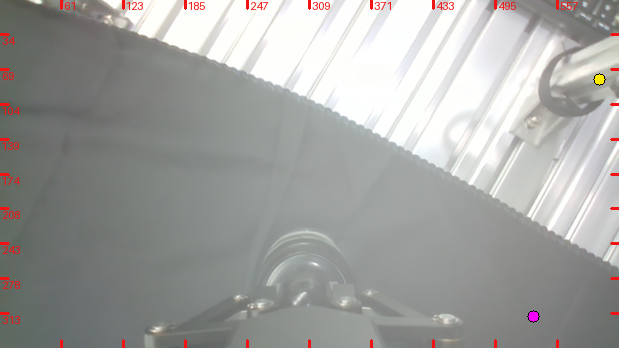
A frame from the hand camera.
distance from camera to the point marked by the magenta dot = 38.2 cm
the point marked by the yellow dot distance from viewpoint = 30.9 cm
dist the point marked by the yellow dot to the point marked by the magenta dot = 20.5 cm
